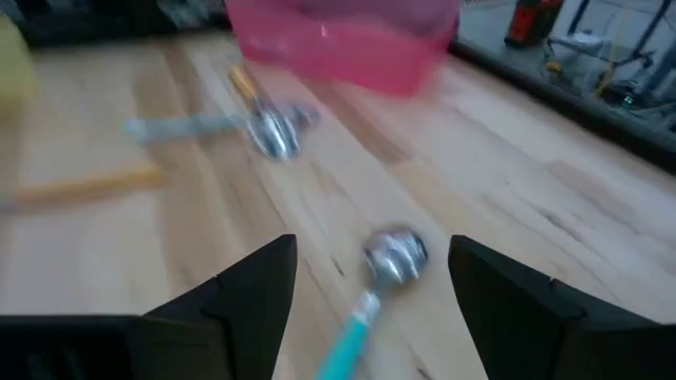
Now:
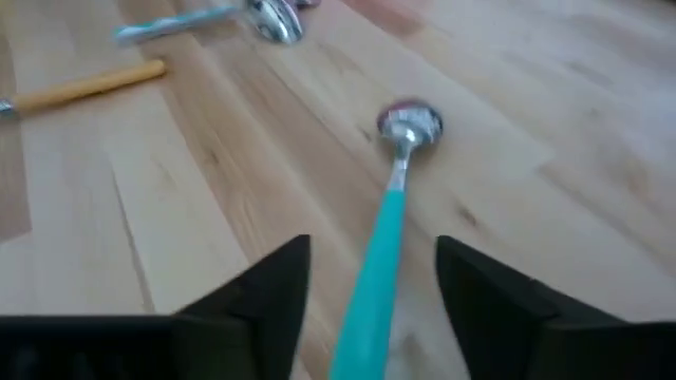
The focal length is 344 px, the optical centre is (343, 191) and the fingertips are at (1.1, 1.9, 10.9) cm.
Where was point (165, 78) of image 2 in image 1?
[159, 183]
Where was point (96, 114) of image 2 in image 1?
[85, 215]
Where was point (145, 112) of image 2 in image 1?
[131, 218]
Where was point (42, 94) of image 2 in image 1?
[40, 191]
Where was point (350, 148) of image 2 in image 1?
[321, 282]
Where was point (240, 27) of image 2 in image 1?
[241, 137]
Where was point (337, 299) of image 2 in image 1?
out of view
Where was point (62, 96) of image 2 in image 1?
[59, 194]
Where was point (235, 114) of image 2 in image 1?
[216, 231]
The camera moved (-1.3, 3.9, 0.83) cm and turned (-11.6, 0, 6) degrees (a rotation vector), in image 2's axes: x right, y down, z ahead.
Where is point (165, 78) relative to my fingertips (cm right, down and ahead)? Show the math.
Same point in image 1: (159, 183)
Lens distortion: small
With the camera's turn undone = (159, 183) rotated by (11.6, 0, -6) degrees = (152, 132)
Parallax in y = 132 − 78 = 54 px
Pixels from centre = 132 − 191 = -59 px
Depth = (focal length × move down − pixels from centre × move ahead) / parallax = (344 × 3.9 − (-59) × 0.83) / 54 = (1341.6 − (-48.97)) / 54 = 1390.57 / 54 = 25.8 cm
Right of the camera ≈ -13.6 cm
Down from the camera ≈ -8.6 cm
From the fingertips = (right, down, depth) − fingertips = (-13.6, -8.6, 25.8) − (1.1, 1.9, 10.9) = (-14.7, -10.5, 14.9) cm
Between the fingers? no
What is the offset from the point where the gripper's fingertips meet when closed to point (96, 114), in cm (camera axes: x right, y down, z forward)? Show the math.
Same point in image 1: (85, 215)
Lens distortion: small
With the camera's turn undone = (85, 215) rotated by (11.6, 0, -6) degrees = (86, 172)
Parallax in y = 172 − 114 = 58 px
Pixels from centre = 172 − 191 = -19 px
Depth = (focal length × move down − pixels from centre × move ahead) / parallax = (344 × 3.9 − (-19) × 0.83) / 58 = (1341.6 − (-15.77)) / 58 = 1357.37 / 58 = 23.4 cm
Right of the camera ≈ -17.1 cm
Down from the camera ≈ -5.3 cm
From the fingertips = (right, down, depth) − fingertips = (-17.1, -5.3, 23.4) − (1.1, 1.9, 10.9) = (-18.2, -7.2, 12.5) cm
Between the fingers? no
